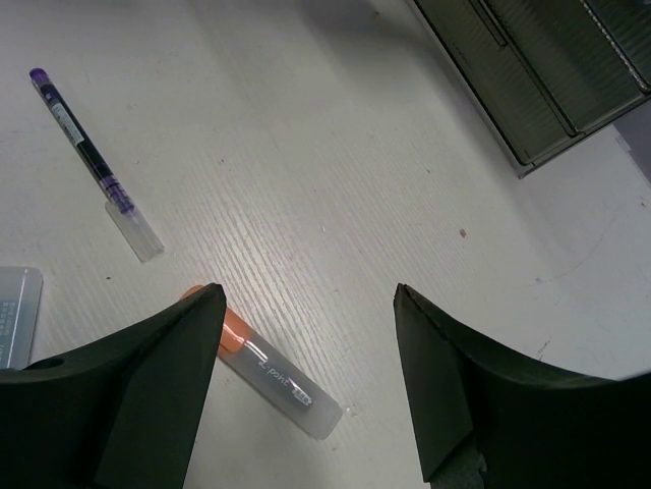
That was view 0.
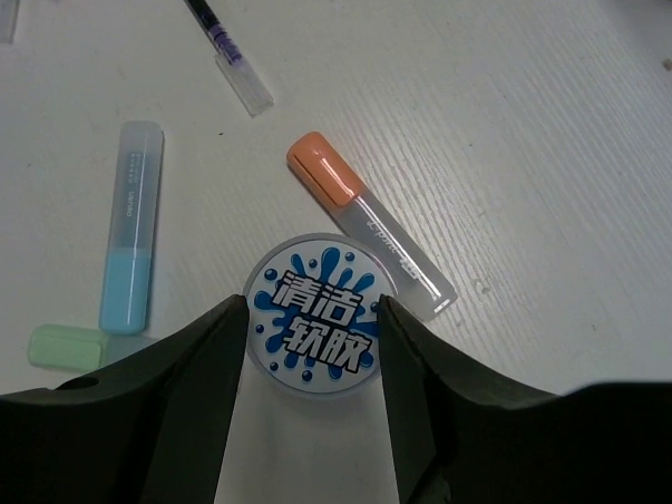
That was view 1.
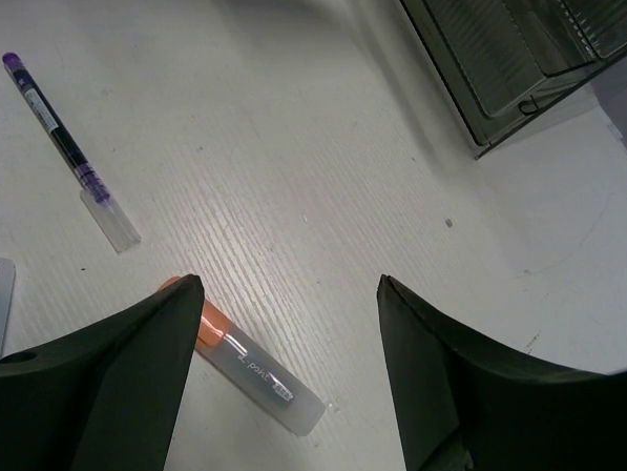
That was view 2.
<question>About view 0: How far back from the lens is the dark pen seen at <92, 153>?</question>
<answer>around 245 millimetres</answer>
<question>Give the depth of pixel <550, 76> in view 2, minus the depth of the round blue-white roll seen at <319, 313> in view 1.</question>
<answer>102 millimetres</answer>
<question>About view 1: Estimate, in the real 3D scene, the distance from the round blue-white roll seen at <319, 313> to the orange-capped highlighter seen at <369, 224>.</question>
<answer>around 75 millimetres</answer>
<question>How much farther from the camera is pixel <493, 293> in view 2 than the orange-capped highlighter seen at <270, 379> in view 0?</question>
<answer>72 millimetres</answer>
